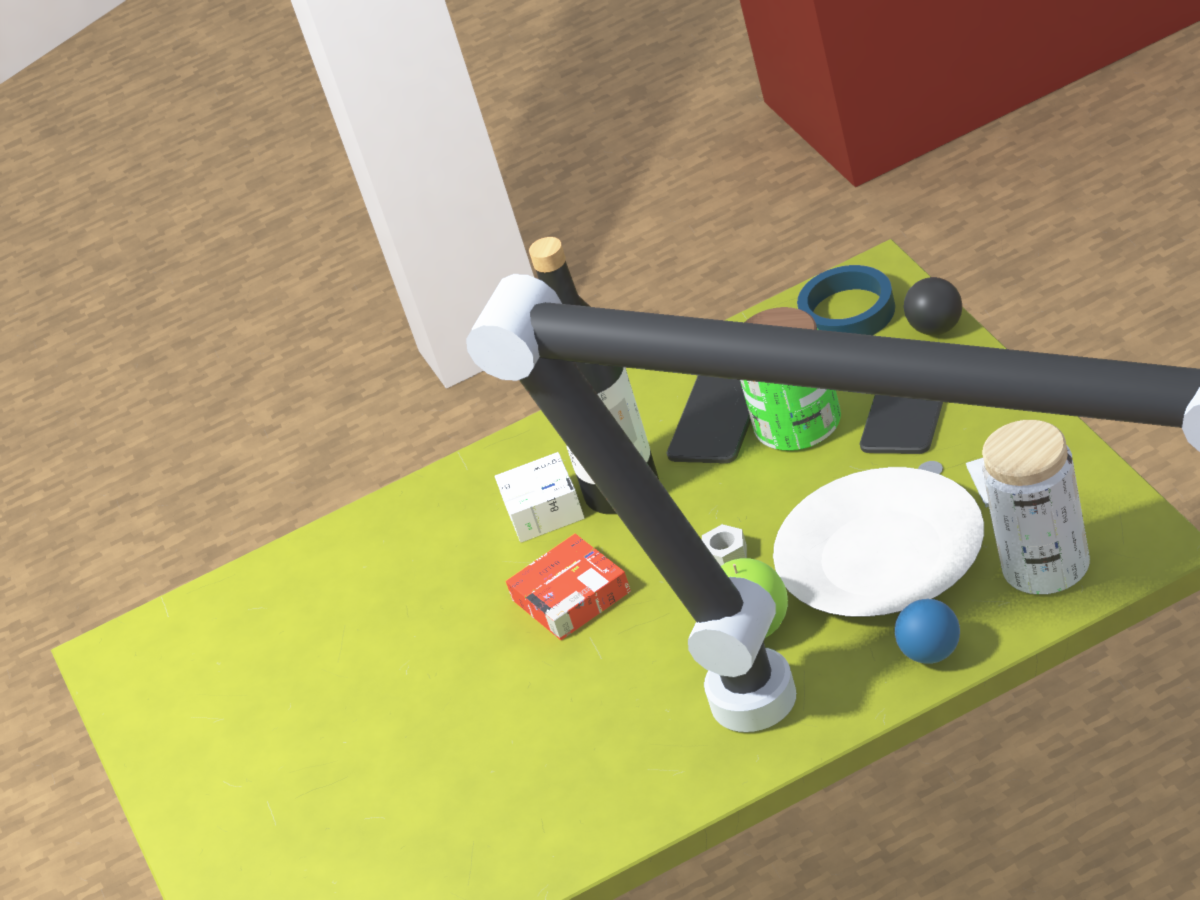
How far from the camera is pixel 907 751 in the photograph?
10.858ft

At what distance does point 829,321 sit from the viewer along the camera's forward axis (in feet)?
9.162

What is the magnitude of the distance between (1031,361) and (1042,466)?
12.13 inches

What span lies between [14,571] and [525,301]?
1941 millimetres

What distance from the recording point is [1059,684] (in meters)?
3.331

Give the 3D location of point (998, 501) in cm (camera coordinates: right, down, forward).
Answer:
(34.6, 4.5, 240.9)

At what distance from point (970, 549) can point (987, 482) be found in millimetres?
120

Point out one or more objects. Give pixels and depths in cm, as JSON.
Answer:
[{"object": "plate", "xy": [878, 541], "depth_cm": 256.7}]

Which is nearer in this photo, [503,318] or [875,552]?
[503,318]

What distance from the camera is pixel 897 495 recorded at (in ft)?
8.523

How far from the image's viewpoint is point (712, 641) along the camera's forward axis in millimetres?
2368

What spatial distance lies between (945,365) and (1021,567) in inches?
15.90

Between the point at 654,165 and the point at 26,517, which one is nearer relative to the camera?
the point at 26,517

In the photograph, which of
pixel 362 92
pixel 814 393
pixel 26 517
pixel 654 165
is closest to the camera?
pixel 814 393

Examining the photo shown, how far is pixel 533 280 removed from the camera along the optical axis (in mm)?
2233

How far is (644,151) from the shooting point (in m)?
4.380

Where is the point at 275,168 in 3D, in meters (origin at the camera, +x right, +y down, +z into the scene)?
(-0.538, -0.467, 4.600)

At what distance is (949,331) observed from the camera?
9.101 ft
